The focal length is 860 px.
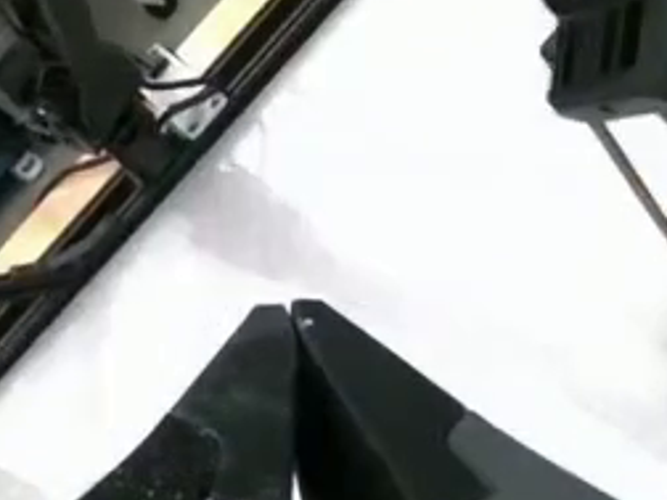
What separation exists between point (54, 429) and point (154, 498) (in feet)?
2.249

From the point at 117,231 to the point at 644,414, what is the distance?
48.4 centimetres

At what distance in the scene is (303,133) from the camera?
0.706 meters

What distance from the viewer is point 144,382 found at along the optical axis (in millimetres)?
661

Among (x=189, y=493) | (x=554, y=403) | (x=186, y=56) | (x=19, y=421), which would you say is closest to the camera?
(x=189, y=493)

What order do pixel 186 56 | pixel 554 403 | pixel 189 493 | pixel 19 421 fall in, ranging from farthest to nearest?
pixel 186 56, pixel 19 421, pixel 554 403, pixel 189 493

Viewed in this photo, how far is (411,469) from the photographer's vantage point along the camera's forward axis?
0.220ft

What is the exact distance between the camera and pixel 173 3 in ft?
9.193

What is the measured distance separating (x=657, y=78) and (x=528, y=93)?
333 millimetres

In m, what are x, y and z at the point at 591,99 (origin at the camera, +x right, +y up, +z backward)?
(0.079, 0.048, -0.281)

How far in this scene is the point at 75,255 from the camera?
76.1 cm

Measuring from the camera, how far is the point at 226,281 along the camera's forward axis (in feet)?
2.189

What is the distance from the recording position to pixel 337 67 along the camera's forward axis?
72.7cm

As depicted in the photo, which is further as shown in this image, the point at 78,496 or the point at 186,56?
the point at 186,56

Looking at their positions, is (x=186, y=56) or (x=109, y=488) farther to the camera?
(x=186, y=56)

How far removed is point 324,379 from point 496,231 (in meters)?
0.474

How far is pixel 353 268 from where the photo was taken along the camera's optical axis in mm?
599

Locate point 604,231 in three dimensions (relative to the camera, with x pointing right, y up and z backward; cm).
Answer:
(14.8, 1.1, -50.7)

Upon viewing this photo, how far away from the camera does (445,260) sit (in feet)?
1.836

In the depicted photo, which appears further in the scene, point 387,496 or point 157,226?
point 157,226

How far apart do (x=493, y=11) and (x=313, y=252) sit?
0.736ft

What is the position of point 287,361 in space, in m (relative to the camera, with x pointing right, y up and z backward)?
(-0.005, -0.011, -0.087)

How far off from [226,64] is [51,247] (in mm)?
247
